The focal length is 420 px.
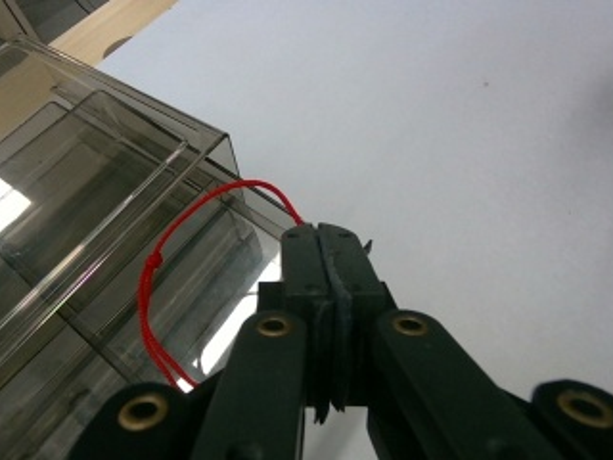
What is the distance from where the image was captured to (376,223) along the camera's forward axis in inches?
10.06

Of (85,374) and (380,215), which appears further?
(380,215)

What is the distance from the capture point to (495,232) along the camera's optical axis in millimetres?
249

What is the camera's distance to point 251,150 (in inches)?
11.40

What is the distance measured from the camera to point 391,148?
0.285 metres

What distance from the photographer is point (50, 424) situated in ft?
0.479

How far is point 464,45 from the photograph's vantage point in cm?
33.4

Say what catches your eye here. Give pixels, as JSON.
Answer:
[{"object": "red string", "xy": [165, 278]}]

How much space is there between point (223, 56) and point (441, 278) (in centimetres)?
25.0

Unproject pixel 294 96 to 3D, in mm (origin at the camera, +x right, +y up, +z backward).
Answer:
(-10, 101, -315)

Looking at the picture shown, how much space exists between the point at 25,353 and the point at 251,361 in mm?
96

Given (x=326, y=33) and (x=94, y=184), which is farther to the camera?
(x=326, y=33)

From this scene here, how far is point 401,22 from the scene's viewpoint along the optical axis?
35.3 cm

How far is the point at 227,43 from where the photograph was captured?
35.3 centimetres

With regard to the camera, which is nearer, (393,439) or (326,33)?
(393,439)

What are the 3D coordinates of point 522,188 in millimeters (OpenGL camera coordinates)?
(132, 25, -263)

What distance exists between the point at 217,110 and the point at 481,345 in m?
0.237

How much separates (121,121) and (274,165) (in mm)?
118
